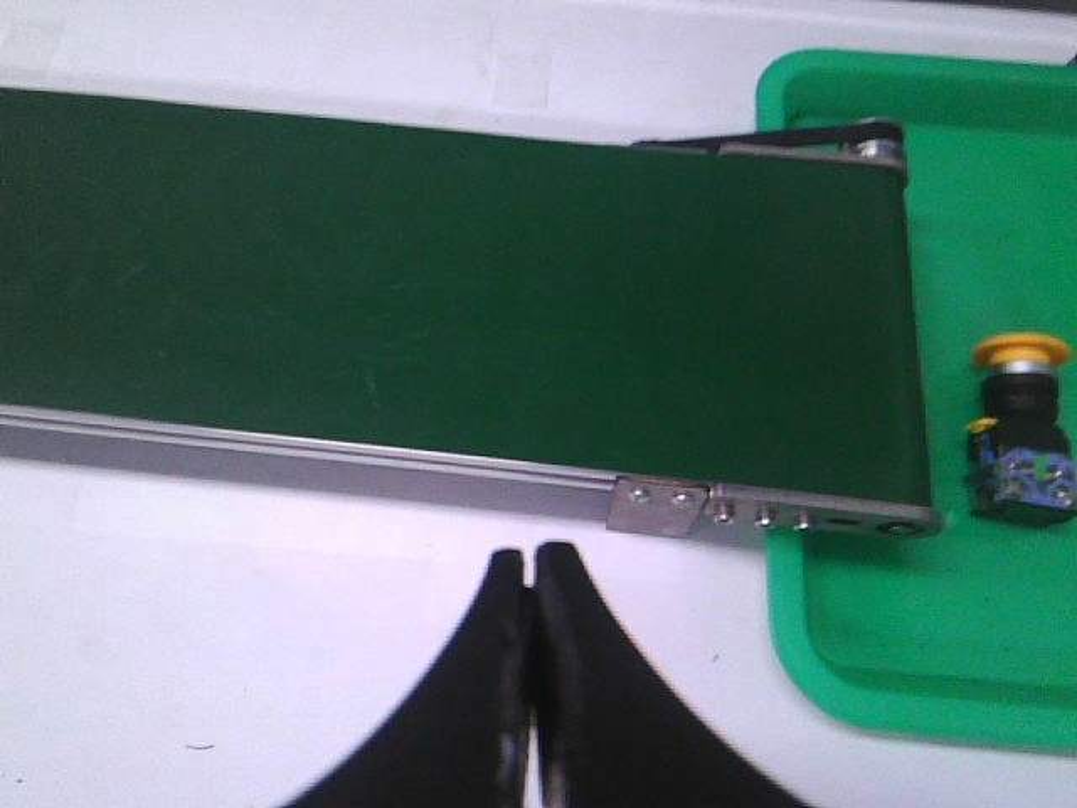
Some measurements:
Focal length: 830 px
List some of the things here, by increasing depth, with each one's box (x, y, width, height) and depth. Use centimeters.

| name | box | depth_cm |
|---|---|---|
| dark green board | [0, 91, 931, 414] | 32.1 |
| green plastic tray | [757, 50, 320, 699] | 33.4 |

